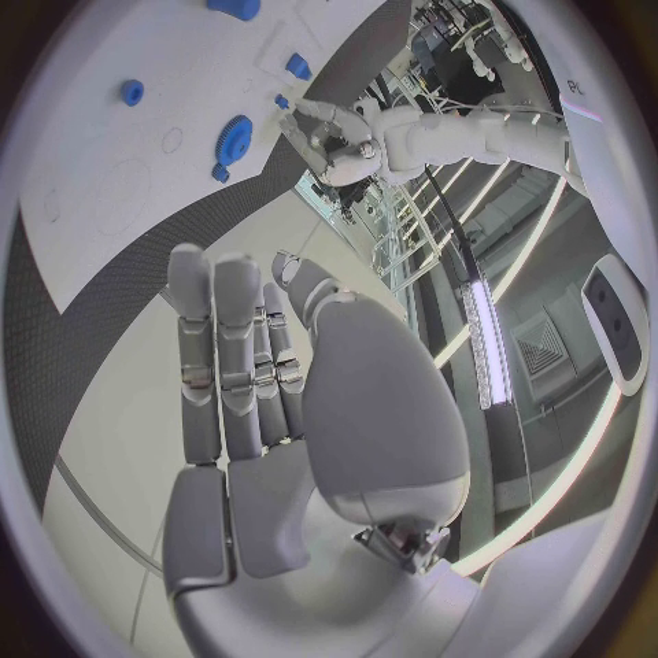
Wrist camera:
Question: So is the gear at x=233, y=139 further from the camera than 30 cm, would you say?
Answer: no

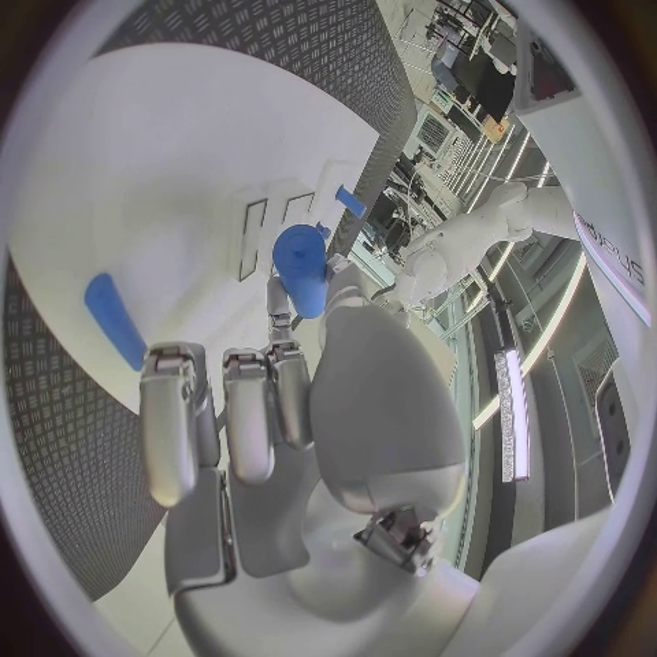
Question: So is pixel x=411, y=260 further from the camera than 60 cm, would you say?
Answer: no

